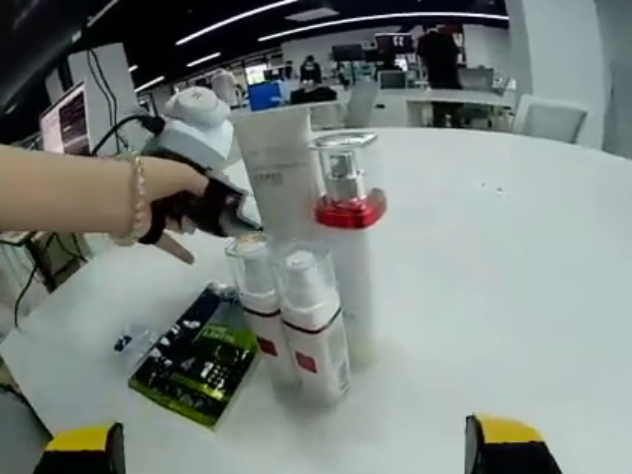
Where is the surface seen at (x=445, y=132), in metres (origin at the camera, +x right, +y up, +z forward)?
(0.420, 0.351, 0.941)

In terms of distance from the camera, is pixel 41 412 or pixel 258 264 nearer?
pixel 258 264

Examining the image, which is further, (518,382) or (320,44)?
(320,44)

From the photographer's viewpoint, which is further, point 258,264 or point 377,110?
point 377,110

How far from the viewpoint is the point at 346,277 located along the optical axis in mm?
197

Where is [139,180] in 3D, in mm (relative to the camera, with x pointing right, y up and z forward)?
(-129, 46, 208)

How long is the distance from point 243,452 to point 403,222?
349 mm

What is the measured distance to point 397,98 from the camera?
2169 mm

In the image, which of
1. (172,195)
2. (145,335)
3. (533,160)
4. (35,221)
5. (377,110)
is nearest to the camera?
(35,221)

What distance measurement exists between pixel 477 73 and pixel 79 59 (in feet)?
17.320

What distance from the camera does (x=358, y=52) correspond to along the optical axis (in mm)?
4867

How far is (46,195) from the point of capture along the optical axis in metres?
0.162

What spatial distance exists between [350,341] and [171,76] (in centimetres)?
603.6

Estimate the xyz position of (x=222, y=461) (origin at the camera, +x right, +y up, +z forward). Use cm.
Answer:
(-6.3, -15.3, 17.3)

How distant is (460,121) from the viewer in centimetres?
317.8

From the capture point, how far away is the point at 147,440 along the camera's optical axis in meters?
0.189

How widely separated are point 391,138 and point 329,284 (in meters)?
0.848

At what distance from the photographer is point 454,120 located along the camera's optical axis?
3214mm

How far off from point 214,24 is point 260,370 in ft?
18.561

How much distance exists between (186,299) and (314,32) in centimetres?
605.4

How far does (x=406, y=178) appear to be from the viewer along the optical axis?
588 millimetres

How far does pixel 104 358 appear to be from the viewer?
0.919 ft

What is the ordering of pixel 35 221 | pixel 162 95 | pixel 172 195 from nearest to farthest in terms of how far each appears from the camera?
pixel 35 221, pixel 172 195, pixel 162 95
